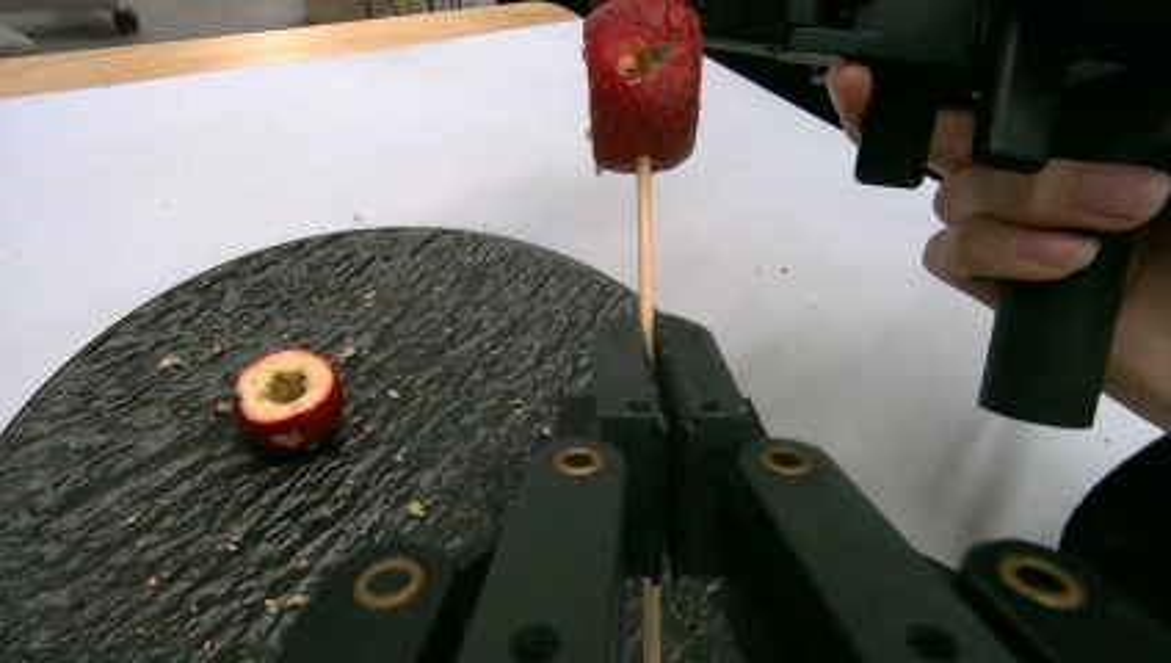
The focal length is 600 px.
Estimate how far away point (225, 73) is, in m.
0.35
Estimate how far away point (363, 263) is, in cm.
22.7
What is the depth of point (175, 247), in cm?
24.1
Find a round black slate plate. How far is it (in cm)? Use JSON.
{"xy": [172, 534], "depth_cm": 15.4}
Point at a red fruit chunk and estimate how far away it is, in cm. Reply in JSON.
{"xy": [291, 393], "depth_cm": 17.7}
